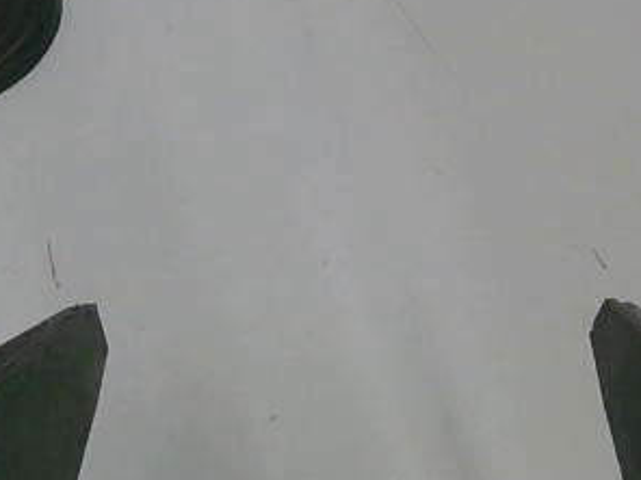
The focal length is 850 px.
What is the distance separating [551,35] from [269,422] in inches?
9.12

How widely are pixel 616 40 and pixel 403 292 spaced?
0.171m

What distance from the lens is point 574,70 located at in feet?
1.320

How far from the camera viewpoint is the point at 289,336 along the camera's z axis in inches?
14.03

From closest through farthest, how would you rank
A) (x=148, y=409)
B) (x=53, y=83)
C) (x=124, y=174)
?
(x=148, y=409)
(x=124, y=174)
(x=53, y=83)

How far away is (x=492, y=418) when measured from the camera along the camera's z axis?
1.093 ft

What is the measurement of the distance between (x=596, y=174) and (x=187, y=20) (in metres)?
0.219

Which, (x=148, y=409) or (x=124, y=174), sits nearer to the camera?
(x=148, y=409)

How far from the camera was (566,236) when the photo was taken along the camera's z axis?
365 mm

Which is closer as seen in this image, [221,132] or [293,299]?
[293,299]

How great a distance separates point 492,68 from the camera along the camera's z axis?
407 mm

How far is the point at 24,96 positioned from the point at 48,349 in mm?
327

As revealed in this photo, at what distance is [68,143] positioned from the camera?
409mm

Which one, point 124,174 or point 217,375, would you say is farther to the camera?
point 124,174

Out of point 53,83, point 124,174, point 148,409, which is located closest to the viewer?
point 148,409

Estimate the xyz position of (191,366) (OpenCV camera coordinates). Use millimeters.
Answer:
(-53, 52, 354)

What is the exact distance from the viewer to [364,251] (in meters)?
0.371

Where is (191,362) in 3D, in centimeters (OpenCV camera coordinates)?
(-5.3, 5.1, 35.5)

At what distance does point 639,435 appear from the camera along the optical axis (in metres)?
0.127

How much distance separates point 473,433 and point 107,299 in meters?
0.165

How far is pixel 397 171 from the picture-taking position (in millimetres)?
386

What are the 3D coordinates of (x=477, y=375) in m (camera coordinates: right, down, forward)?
(0.064, 0.055, 0.342)

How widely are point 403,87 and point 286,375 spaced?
0.152 meters
